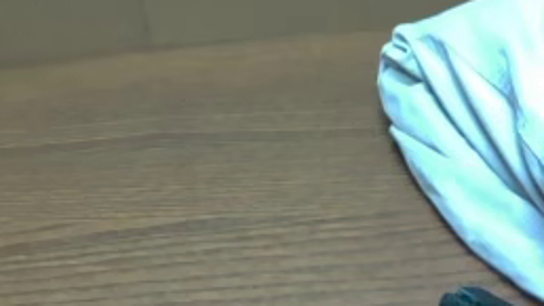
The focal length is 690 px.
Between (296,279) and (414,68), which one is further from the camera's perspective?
(414,68)

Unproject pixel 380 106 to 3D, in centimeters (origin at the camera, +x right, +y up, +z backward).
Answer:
(7.4, 3.4, -51.5)

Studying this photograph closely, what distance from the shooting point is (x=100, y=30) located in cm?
61.7

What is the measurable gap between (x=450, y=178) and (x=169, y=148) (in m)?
0.185

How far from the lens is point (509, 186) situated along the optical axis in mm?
387

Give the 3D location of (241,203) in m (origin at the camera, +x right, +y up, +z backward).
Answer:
(-0.020, -0.030, -0.429)

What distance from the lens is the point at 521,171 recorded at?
0.375 m

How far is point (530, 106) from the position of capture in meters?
0.373

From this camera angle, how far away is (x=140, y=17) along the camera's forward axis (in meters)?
0.612

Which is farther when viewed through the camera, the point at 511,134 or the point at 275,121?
the point at 275,121

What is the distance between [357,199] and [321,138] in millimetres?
70

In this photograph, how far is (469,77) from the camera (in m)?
0.426

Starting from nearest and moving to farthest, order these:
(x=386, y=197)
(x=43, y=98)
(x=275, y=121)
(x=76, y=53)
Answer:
(x=386, y=197), (x=275, y=121), (x=43, y=98), (x=76, y=53)

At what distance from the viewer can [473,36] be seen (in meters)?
0.443

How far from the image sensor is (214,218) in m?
0.418

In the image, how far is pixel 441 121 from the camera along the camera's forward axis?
432mm

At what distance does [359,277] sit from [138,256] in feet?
0.392

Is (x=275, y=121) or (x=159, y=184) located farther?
(x=275, y=121)

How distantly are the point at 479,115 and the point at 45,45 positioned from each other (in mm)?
397

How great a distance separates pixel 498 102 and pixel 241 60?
24.8cm

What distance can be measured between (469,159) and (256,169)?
4.95 inches

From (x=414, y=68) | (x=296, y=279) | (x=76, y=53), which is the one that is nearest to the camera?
(x=296, y=279)

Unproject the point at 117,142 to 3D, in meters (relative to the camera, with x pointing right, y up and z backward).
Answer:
(-0.113, 0.007, -0.497)
